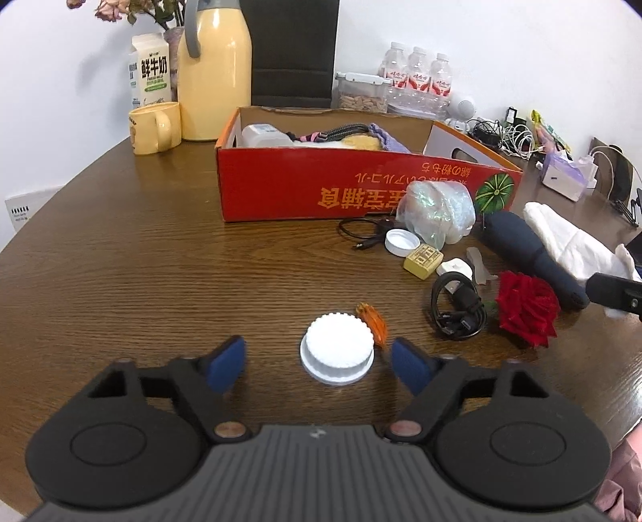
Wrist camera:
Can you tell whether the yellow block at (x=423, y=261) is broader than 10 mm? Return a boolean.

True

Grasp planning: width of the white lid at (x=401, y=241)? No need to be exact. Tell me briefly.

Probably around 27 mm.

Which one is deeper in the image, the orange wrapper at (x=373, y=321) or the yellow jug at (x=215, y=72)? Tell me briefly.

The more distant is the yellow jug.

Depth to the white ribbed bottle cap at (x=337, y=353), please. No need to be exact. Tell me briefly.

Looks like 150 mm.

